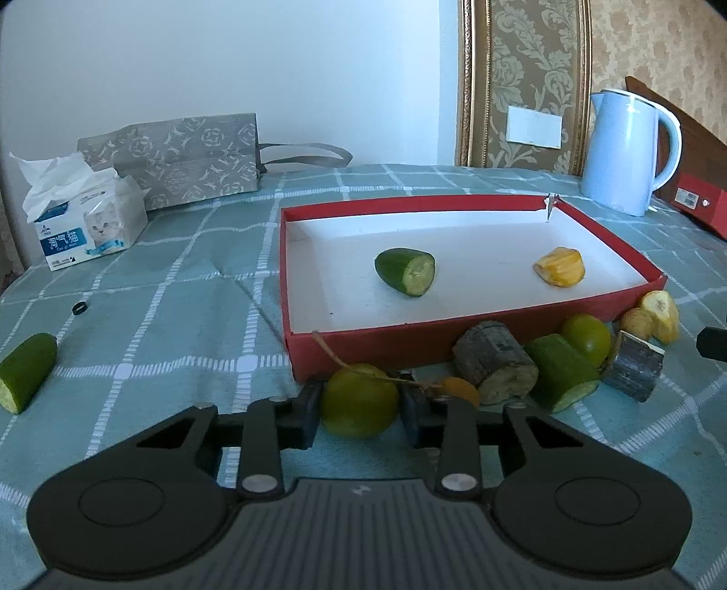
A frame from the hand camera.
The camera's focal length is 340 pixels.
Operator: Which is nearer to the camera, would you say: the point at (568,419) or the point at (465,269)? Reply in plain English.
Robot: The point at (568,419) sits closer.
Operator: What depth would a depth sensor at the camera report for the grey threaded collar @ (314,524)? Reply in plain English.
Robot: This photo doesn't show any grey threaded collar.
